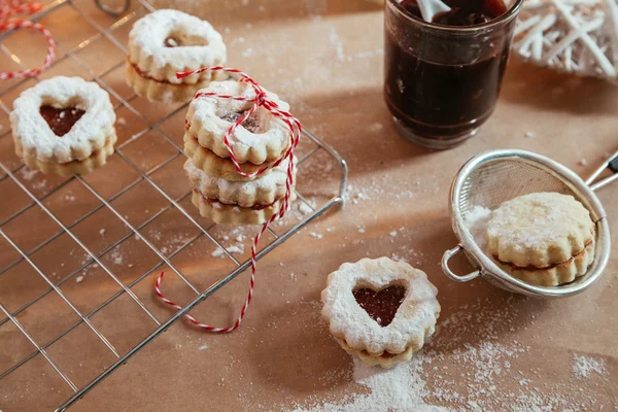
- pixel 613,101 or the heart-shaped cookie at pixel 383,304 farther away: Pixel 613,101.
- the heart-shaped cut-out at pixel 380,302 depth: 0.523 m.
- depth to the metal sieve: 0.566 m.
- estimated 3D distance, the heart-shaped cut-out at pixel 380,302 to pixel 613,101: 0.194 m.
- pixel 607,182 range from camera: 0.572 m.
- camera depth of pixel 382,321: 0.516 m.
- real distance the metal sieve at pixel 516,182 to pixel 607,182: 0.048 m.
